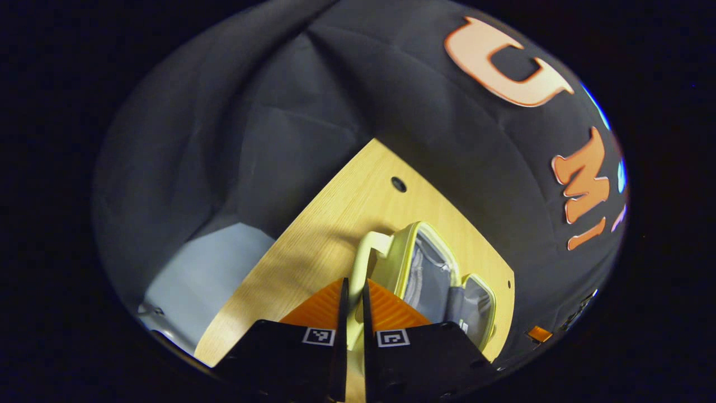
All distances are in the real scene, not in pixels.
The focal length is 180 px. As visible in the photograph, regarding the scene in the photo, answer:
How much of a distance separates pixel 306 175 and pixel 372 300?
0.633 meters

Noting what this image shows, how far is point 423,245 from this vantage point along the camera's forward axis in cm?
30.9

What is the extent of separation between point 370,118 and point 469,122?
316 millimetres

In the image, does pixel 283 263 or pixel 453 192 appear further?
pixel 453 192

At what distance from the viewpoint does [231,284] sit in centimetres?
64.2

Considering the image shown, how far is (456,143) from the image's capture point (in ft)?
1.443

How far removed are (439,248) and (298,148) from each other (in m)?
0.558

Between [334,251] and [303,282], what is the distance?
0.267 feet

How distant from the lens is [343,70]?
1.300 feet

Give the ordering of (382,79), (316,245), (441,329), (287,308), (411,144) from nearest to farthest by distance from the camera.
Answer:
(441,329)
(287,308)
(316,245)
(382,79)
(411,144)

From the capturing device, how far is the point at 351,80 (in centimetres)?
42.2

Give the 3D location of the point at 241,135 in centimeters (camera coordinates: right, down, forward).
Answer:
(-39.4, -26.9, 47.4)

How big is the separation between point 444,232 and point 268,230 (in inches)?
32.62

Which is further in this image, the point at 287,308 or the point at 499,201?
the point at 499,201

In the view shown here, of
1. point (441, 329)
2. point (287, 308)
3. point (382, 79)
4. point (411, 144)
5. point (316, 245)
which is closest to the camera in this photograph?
point (441, 329)

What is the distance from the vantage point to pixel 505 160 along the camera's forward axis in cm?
39.0

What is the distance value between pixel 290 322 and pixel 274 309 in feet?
0.498

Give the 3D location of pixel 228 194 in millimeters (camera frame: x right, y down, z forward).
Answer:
(-559, -51, 632)

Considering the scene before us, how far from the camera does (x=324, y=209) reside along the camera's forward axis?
0.322 m

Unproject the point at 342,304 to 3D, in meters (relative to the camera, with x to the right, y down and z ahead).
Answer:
(-0.009, 0.073, 0.099)

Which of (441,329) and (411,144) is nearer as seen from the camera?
(441,329)

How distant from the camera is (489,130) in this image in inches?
13.95

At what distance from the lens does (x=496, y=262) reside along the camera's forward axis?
2.087 feet
